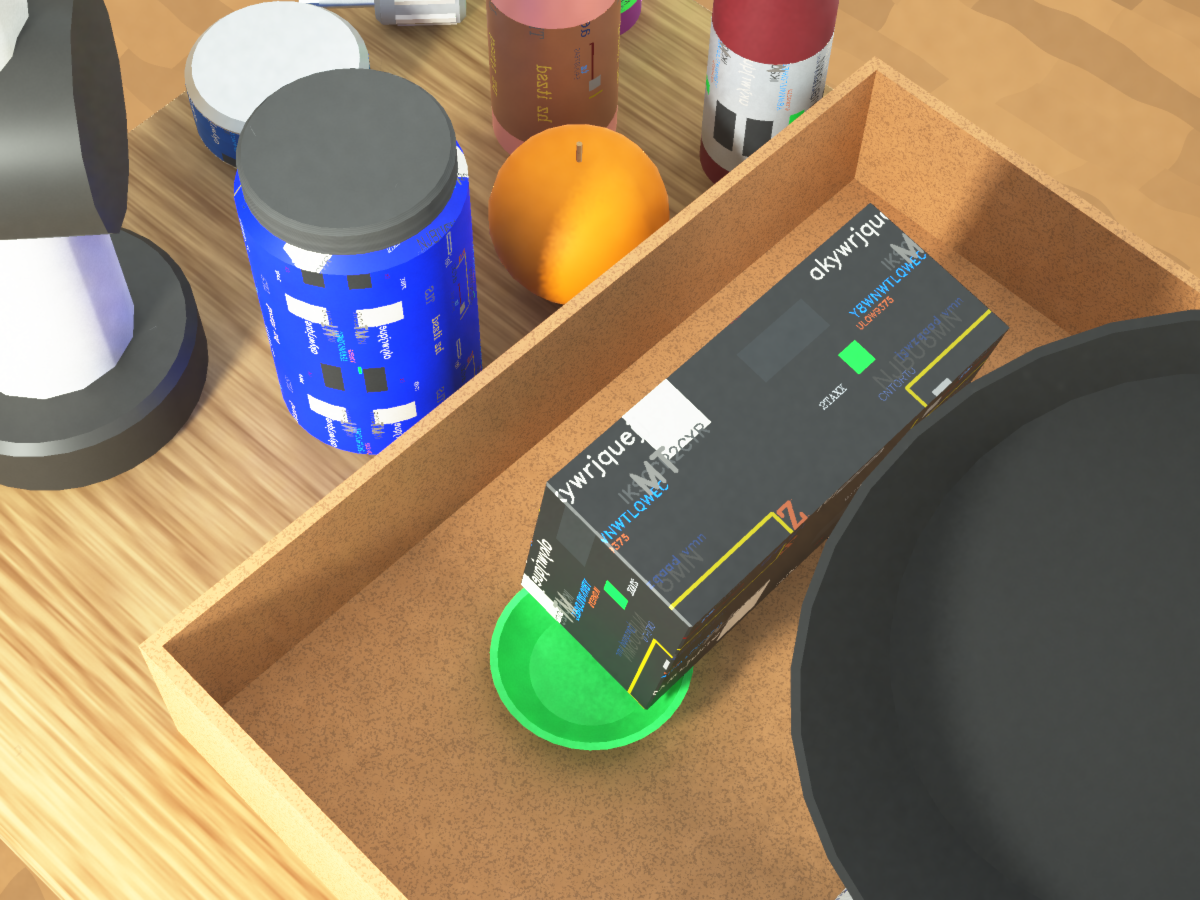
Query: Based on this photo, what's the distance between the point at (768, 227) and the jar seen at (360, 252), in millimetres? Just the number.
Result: 226
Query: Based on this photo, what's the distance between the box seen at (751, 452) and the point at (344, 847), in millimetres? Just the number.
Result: 190
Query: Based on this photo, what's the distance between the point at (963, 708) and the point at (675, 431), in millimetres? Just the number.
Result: 134
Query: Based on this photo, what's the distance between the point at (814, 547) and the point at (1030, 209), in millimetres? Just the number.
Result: 179
